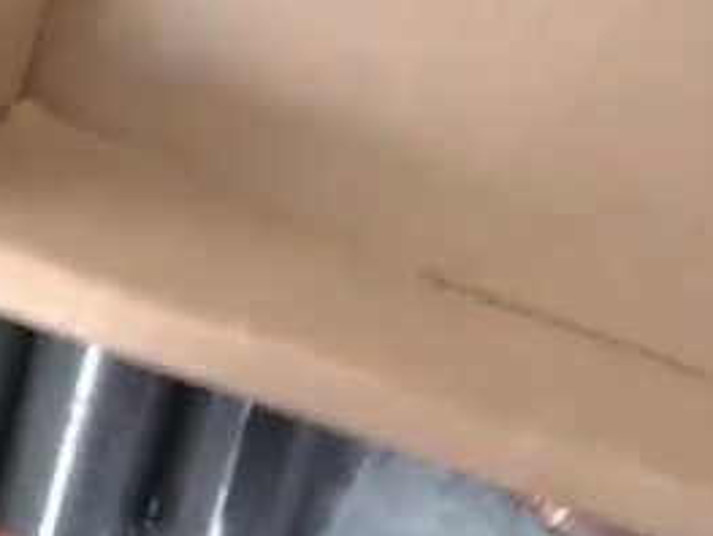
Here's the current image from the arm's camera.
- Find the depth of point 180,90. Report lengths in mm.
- 163 mm
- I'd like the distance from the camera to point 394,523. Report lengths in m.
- 0.171 m
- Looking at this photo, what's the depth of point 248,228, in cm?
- 16.0 cm
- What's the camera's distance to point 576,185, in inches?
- 6.6 in
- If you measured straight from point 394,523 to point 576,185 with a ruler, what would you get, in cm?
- 5.2 cm
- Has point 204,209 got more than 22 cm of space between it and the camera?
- no
